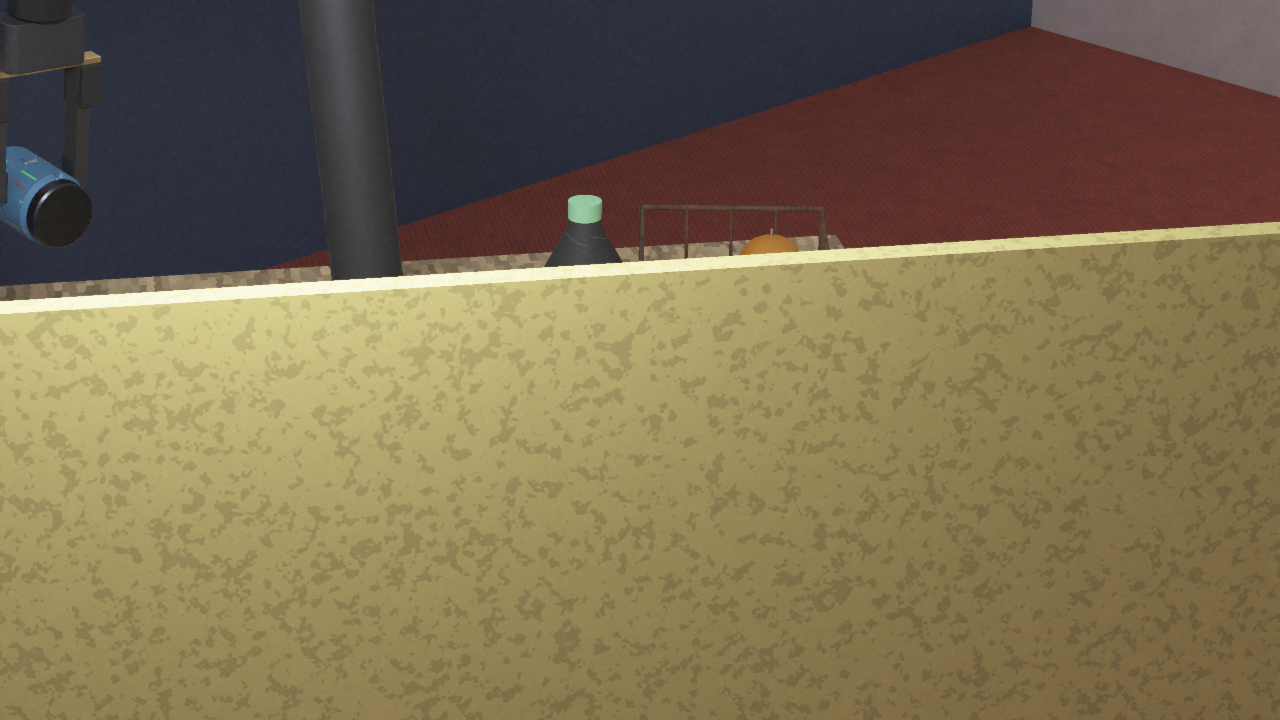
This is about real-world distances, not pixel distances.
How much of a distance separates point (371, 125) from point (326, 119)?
0.036 m

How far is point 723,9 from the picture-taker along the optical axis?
6.083m

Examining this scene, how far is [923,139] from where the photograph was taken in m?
6.110

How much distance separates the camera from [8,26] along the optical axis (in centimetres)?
265.1

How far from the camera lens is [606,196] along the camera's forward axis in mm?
5787

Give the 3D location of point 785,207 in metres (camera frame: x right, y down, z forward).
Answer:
(0.161, -0.168, 3.251)

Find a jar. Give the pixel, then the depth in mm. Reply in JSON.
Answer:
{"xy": [44, 200], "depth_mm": 2706}

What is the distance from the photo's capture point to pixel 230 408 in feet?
6.069

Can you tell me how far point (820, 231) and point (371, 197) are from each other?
96.2 cm

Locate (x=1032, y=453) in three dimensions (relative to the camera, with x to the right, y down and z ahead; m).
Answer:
(0.263, 0.063, 1.972)

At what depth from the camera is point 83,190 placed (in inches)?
107.56

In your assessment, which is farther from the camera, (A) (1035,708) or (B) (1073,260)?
(A) (1035,708)

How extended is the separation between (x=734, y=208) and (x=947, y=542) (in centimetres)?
130.1

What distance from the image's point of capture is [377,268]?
7.922 ft

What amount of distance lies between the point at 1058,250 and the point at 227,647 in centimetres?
59.9

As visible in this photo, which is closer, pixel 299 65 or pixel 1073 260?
pixel 1073 260

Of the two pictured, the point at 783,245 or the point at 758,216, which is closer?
the point at 783,245

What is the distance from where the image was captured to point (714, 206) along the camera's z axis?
325.2cm
